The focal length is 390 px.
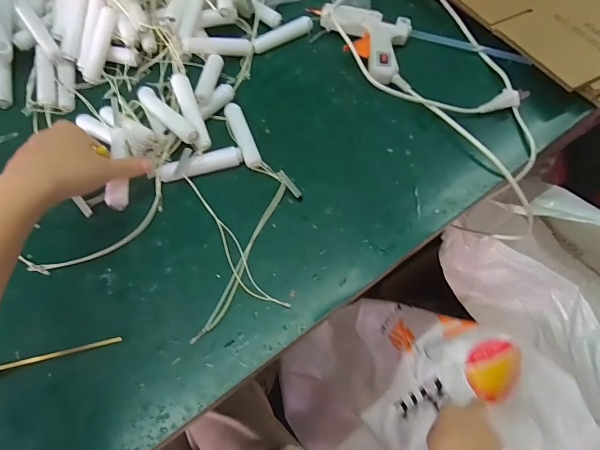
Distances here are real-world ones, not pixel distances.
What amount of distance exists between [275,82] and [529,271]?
1.426 feet

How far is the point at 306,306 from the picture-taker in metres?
0.350

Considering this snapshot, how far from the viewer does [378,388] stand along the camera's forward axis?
74.1cm

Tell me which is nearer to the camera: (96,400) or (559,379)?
(96,400)

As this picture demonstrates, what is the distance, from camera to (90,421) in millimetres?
304

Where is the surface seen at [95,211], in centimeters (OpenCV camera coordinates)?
(-21.3, -1.4, 39.9)

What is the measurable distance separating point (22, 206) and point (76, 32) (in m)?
0.336

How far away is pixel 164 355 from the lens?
12.94 inches

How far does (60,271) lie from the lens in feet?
1.196

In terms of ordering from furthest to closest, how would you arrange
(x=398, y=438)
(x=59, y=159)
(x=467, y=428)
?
(x=398, y=438) > (x=467, y=428) > (x=59, y=159)

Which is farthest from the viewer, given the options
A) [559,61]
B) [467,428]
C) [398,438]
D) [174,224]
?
[398,438]

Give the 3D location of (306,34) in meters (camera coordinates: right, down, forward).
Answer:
(0.008, -0.254, 0.527)

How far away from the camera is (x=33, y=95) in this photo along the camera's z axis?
1.521 ft

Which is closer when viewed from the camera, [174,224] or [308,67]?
[174,224]

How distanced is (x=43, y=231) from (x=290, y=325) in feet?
0.885

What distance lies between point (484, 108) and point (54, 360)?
519mm

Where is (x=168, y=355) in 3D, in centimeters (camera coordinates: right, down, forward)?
(-11.3, 11.3, 32.9)

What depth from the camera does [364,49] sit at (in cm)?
51.6

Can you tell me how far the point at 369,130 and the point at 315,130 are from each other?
0.206 ft

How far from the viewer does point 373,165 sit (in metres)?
0.429

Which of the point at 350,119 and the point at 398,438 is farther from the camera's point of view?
the point at 398,438

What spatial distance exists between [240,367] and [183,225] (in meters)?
0.153

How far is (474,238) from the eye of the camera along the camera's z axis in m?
0.561
